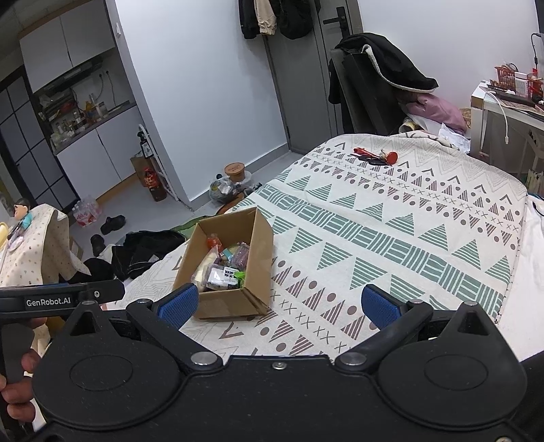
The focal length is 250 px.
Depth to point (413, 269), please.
about 0.412 m
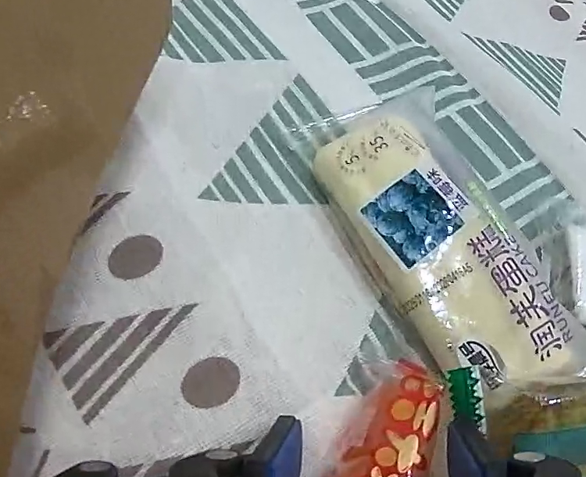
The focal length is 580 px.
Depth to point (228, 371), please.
about 0.161 m
